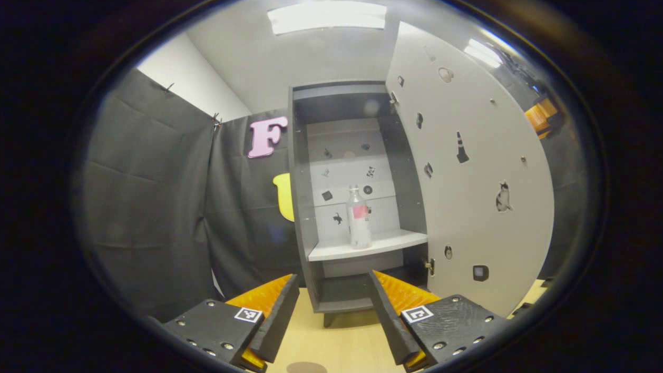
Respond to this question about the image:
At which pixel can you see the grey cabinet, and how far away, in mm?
(299, 208), 436 mm

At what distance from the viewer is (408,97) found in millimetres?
399

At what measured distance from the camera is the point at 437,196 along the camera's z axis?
365mm

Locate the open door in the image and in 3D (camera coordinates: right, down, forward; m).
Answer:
[471,182], at (0.262, -0.010, 0.237)

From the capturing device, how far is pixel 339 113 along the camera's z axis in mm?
744

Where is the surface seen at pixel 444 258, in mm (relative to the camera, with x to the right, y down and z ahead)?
(285, 205, 320)

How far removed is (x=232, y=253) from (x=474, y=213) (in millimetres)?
1185

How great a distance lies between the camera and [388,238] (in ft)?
1.731

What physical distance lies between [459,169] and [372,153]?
55.4cm

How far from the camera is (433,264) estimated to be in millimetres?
364

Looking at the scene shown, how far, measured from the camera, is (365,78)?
543mm

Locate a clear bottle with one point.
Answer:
(358, 225)

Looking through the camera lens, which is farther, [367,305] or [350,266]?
[350,266]

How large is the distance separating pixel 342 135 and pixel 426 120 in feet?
1.743

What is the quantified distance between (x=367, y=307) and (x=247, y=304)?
1.477ft

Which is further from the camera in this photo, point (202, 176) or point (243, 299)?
point (202, 176)

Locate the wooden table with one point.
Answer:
(349, 340)

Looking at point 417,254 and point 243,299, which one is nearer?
point 243,299

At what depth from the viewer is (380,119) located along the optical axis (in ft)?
2.542

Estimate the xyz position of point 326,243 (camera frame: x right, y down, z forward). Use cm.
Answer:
(-2.0, 25.1, 62.5)

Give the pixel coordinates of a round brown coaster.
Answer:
(307, 369)

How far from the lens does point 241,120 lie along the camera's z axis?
3.821ft
